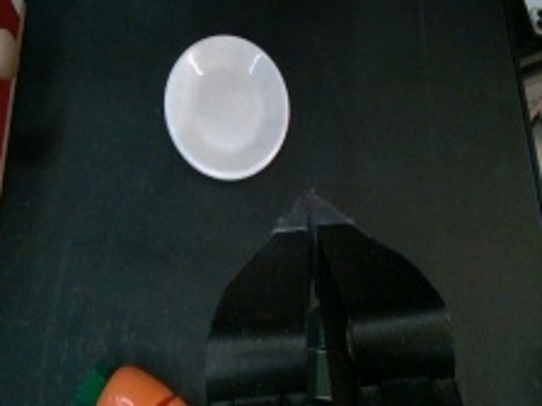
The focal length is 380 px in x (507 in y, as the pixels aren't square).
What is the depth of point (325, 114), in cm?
36.1
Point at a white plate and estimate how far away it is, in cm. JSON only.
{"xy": [228, 107], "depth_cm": 33.4}
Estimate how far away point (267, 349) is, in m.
0.07
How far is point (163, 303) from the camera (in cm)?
28.6
